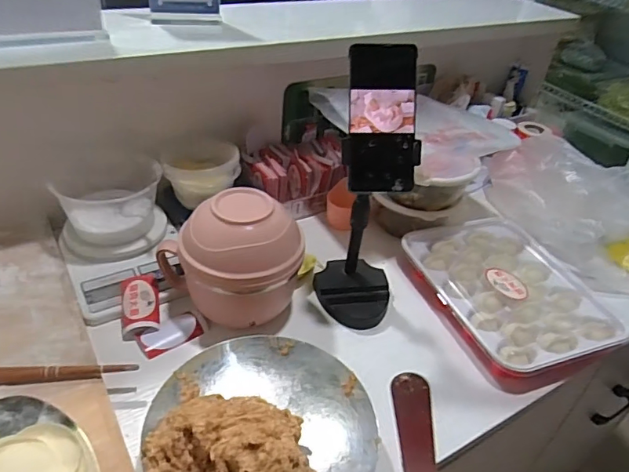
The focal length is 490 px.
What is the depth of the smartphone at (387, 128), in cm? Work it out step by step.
Edge pixels: (383, 43), (383, 191)
Actual span parallel to the image plane ≈ 16.3 cm
Apparent span = 191 − 43 = 148 px
Depth = focal length × actual span / apparent span = 490 × 16.3 / 148 = 54.0 cm
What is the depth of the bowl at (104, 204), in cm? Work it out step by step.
Edge pixels: (46, 183), (158, 182)
Actual span parallel to the image plane ≈ 15.9 cm
Apparent span = √((158 − 46)² + (183 − 182)²) = 112 px
Depth = focal length × actual span / apparent span = 490 × 15.9 / 112 = 69.6 cm
